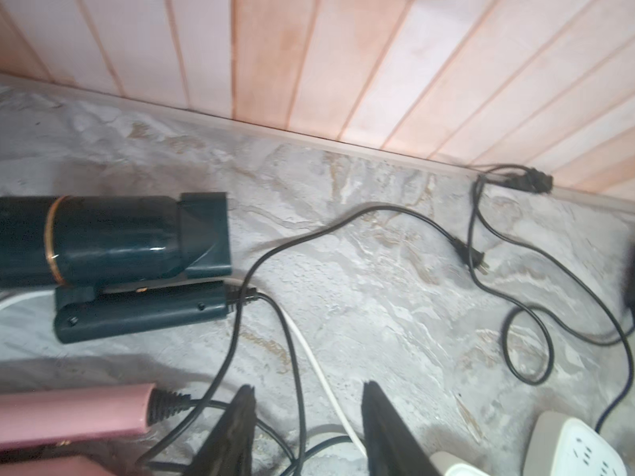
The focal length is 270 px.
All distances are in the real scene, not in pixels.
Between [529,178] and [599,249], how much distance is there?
149mm

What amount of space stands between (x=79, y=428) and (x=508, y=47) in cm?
44.2

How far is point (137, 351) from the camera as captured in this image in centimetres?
22.0

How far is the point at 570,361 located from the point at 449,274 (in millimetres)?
196

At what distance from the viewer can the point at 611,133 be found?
0.355m

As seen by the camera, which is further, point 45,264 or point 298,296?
point 298,296

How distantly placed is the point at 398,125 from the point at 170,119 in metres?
0.262

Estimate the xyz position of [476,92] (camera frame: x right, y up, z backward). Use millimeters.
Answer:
(168, 144, -292)

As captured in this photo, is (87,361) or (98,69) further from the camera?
(98,69)

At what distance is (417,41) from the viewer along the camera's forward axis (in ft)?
0.790

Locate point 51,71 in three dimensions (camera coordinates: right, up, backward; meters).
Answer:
(-0.260, 0.152, -0.255)

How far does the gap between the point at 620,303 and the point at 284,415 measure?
50.4 centimetres

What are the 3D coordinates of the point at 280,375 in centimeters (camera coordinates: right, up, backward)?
(-3.5, -12.1, -24.7)

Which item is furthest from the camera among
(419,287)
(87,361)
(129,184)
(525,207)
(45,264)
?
(525,207)

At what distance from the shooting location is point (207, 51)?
0.243 metres

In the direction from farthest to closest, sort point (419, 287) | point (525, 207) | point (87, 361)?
point (525, 207)
point (419, 287)
point (87, 361)

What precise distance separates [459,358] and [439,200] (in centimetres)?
18.0

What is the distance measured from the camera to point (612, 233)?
0.441 m

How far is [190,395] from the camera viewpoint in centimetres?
22.3

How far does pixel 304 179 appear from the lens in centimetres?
30.8

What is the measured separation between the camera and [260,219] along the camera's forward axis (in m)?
0.281

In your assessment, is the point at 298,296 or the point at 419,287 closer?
the point at 298,296

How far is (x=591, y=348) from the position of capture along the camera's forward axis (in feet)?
1.202
